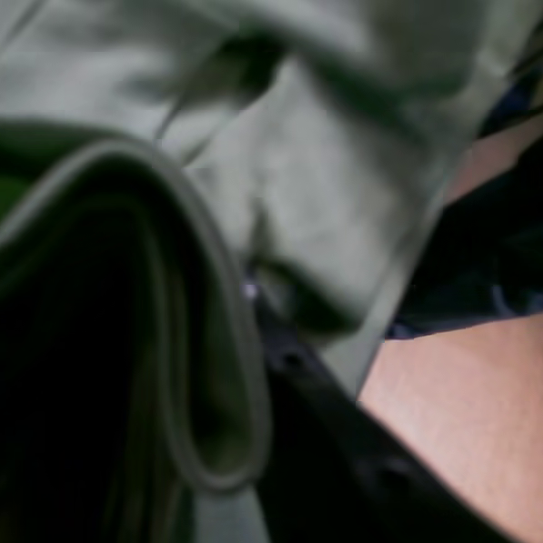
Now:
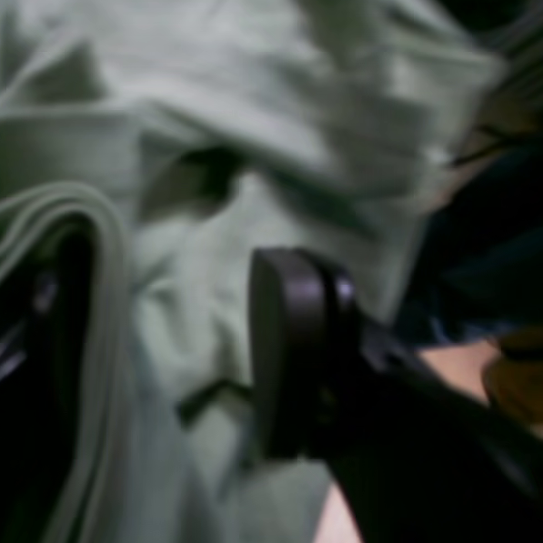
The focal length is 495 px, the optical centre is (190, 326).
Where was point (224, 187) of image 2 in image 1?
[264, 78]
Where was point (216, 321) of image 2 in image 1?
[251, 201]
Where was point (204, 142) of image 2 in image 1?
[247, 28]
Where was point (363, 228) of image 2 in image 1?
[407, 130]
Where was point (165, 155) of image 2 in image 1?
[207, 40]
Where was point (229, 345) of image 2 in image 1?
[263, 224]
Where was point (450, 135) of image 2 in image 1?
[512, 47]
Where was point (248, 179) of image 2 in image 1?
[289, 69]
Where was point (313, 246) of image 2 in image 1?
[354, 142]
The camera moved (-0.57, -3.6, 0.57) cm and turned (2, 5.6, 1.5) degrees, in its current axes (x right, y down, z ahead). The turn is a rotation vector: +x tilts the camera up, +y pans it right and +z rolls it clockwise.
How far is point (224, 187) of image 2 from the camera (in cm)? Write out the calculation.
In image 1: (264, 78)
Lens distortion: small
With the camera's turn undone = (264, 78) rotated by (-2, -5.6, -1.5) degrees = (208, 100)
Disparity in y = 100 - 187 = -87 px
Pixels from centre = 100 - 326 = -226 px
Depth = (focal length * move down - pixels from centre * move ahead) / disparity = (495 * (-3.6) - (-226) * 0.57) / (-87) = (-1782 - (-128.82)) / (-87) = -1653.18 / (-87) = 19.0 cm
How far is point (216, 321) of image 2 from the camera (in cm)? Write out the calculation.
In image 1: (251, 201)
Lens distortion: small
With the camera's turn undone = (251, 201) rotated by (-2, -5.6, -1.5) degrees = (199, 219)
Disparity in y = 219 - 321 = -102 px
Pixels from centre = 219 - 326 = -107 px
Depth = (focal length * move down - pixels from centre * move ahead) / disparity = (495 * (-3.6) - (-107) * 0.57) / (-102) = (-1782 - (-60.99)) / (-102) = -1721.01 / (-102) = 16.9 cm
